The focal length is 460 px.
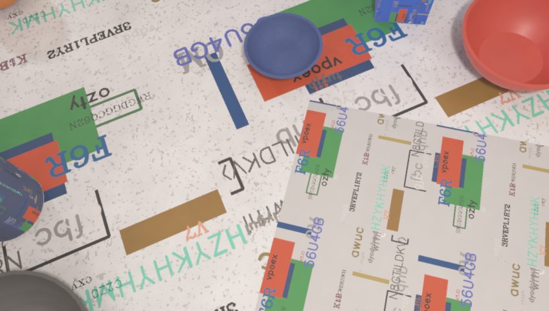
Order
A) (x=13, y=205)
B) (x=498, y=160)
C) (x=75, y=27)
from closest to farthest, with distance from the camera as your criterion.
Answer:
(x=13, y=205) → (x=498, y=160) → (x=75, y=27)

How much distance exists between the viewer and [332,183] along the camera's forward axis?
41.4 cm

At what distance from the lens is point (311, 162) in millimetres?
423

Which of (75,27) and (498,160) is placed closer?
(498,160)

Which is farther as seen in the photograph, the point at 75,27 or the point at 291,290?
the point at 75,27

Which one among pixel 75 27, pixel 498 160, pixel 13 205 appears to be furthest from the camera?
pixel 75 27

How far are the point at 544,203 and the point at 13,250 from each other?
0.469 metres

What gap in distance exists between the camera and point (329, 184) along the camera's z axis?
41.3 cm

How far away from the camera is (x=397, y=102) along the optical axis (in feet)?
1.451

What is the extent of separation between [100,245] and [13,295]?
0.075 meters

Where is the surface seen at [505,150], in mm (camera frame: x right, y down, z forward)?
(211, -4, 416)

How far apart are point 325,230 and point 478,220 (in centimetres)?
13.2

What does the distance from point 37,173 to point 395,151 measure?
338 millimetres

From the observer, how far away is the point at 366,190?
409 millimetres

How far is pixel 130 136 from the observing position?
445 millimetres

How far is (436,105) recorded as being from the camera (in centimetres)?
43.8

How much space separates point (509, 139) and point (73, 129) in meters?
0.416

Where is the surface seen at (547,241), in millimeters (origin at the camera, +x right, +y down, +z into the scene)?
(229, 72, 382)

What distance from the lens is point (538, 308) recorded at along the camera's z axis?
0.363m

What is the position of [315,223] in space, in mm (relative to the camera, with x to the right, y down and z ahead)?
(36, 59, 400)

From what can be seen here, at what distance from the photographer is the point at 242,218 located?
406 millimetres

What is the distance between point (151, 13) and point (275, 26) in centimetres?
14.3

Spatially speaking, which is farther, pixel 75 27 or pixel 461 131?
pixel 75 27
